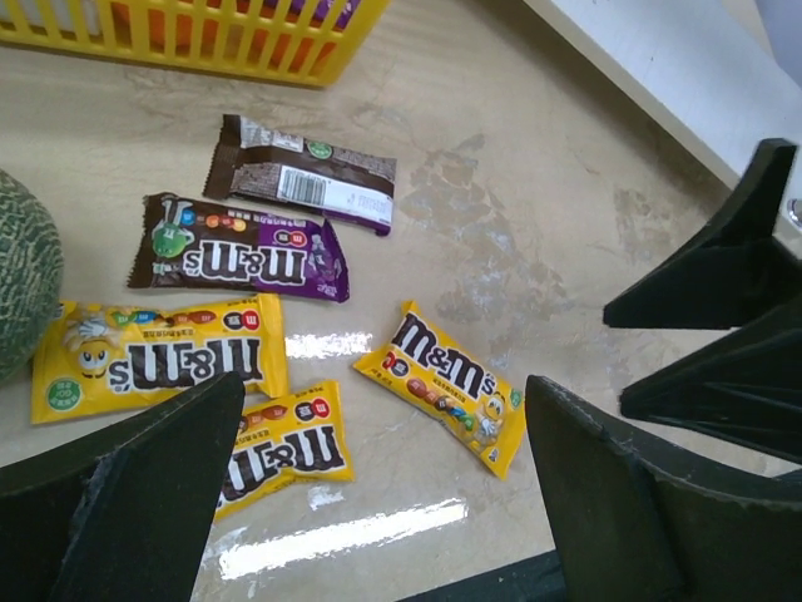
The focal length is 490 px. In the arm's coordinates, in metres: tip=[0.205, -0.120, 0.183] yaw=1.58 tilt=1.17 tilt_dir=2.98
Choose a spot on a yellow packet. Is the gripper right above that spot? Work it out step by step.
Yellow packet: pixel (104, 358)
Spot straight below the gripper: (296, 419)
Offset right in the image ~ -0.102 m
Offset up in the image ~ 0.029 m
Image right, in the arm's axes = (cos(yaw), sin(yaw)) = (cos(1.58), sin(1.58)) = (-0.009, 1.000)
Image up, in the arm's axes = (-sin(yaw), cos(yaw)) = (-1.000, -0.009)
Move = offset right * image right + offset up * image up = -0.102 * (-0.009, 1.000) + 0.029 * (-1.000, -0.009) = (-0.028, -0.102) m
Target = tip + move = (0.205, -0.120) + (-0.028, -0.102) = (0.177, -0.222) m
Distance to move = sqrt((-0.028)**2 + (-0.102)**2) = 0.106 m
Lined up (within 0.02 m)? 0.106 >= 0.02, so no
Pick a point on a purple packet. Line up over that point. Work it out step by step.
Purple packet: pixel (198, 245)
Spot straight below the gripper: (296, 419)
Offset right in the image ~ -0.064 m
Offset up in the image ~ 0.101 m
Image right, in the arm's axes = (cos(yaw), sin(yaw)) = (cos(1.58), sin(1.58)) = (-0.009, 1.000)
Image up, in the arm's axes = (-sin(yaw), cos(yaw)) = (-1.000, -0.009)
Move = offset right * image right + offset up * image up = -0.064 * (-0.009, 1.000) + 0.101 * (-1.000, -0.009) = (-0.100, -0.065) m
Target = tip + move = (0.205, -0.120) + (-0.100, -0.065) = (0.105, -0.185) m
Distance to move = sqrt((-0.100)**2 + (-0.065)**2) = 0.119 m
Lined up before moving (within 0.02 m)? 0.119 >= 0.02, so no
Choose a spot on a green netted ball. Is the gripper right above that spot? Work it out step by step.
Green netted ball: pixel (31, 260)
Spot straight below the gripper: (296, 419)
Offset right in the image ~ -0.120 m
Offset up in the image ~ 0.055 m
Image right, in the arm's axes = (cos(yaw), sin(yaw)) = (cos(1.58), sin(1.58)) = (-0.009, 1.000)
Image up, in the arm's axes = (-sin(yaw), cos(yaw)) = (-1.000, -0.009)
Move = offset right * image right + offset up * image up = -0.120 * (-0.009, 1.000) + 0.055 * (-1.000, -0.009) = (-0.054, -0.120) m
Target = tip + move = (0.205, -0.120) + (-0.054, -0.120) = (0.151, -0.240) m
Distance to move = sqrt((-0.054)**2 + (-0.120)**2) = 0.132 m
Lined up (within 0.02 m)? 0.132 >= 0.02, so no
